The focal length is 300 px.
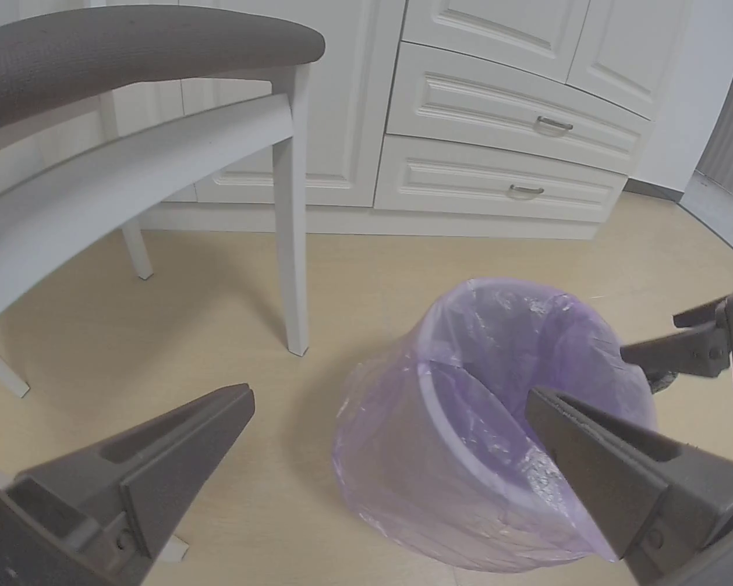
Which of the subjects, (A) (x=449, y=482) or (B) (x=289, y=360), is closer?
(A) (x=449, y=482)

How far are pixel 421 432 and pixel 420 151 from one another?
561 mm

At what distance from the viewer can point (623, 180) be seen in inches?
27.57

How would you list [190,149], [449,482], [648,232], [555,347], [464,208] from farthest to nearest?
[648,232]
[464,208]
[555,347]
[449,482]
[190,149]

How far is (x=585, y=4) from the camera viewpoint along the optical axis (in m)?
0.351

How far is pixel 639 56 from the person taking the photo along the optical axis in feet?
1.389

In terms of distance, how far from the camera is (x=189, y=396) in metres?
0.409

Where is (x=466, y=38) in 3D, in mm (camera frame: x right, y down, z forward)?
(184, -470, 419)

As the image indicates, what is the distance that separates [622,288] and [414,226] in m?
0.651

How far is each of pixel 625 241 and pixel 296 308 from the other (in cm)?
123.3

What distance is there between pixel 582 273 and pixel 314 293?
731mm

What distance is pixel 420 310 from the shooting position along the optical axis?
1.939 ft

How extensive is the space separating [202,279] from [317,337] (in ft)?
0.887

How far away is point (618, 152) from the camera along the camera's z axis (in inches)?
24.41

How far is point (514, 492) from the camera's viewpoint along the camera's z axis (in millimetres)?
160

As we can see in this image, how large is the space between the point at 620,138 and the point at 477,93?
48.6 centimetres

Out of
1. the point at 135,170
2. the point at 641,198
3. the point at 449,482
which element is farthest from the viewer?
the point at 641,198

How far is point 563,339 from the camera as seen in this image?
28.4cm

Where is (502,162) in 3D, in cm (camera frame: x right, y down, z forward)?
(32.3, -30.2, 62.5)

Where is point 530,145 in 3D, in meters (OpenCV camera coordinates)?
(0.387, -0.338, 0.591)

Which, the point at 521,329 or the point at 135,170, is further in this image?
the point at 521,329

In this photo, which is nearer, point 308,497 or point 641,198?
point 308,497

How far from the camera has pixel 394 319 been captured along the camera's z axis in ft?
1.858
